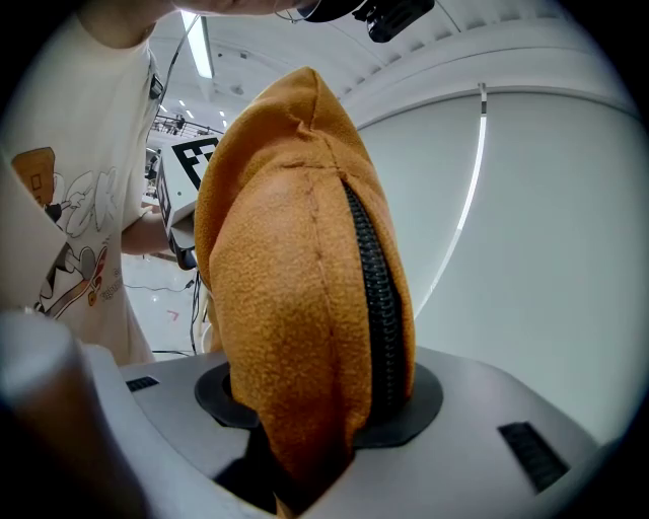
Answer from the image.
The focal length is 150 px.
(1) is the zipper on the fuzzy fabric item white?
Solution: No, the zipper is black.
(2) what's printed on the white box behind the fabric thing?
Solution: It has a black and white blocky pattern that looks like a fiducial marker.
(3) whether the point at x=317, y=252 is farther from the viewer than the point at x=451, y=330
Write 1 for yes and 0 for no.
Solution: 0
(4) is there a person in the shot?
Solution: Yes, on the left
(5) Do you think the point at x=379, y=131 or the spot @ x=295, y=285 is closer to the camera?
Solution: The spot @ x=295, y=285.
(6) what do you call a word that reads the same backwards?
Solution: A palindrome
